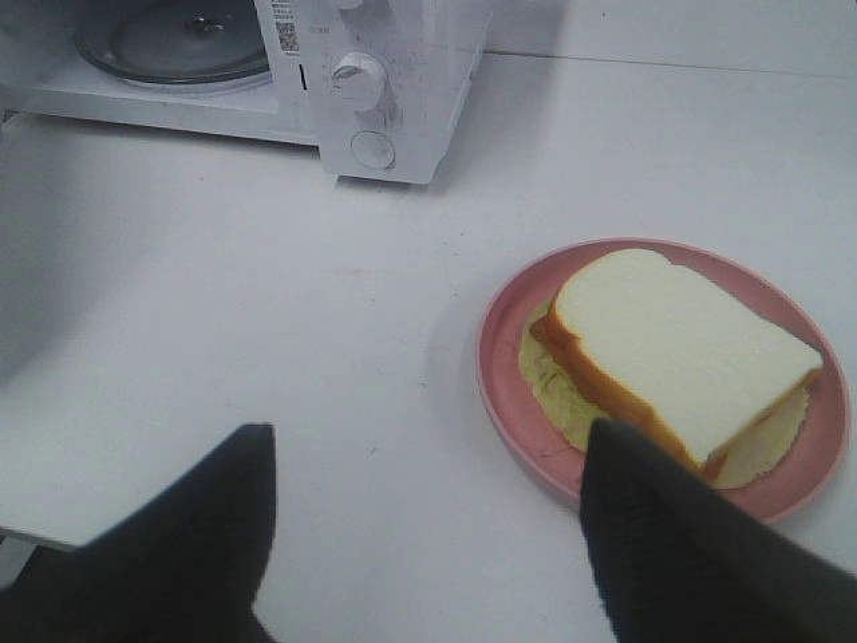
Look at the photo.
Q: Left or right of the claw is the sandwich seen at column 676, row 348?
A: right
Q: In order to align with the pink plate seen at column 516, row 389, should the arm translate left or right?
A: right
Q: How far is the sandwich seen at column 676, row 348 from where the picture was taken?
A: 0.376 meters
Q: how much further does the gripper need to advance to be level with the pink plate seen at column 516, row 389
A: 0.260 meters
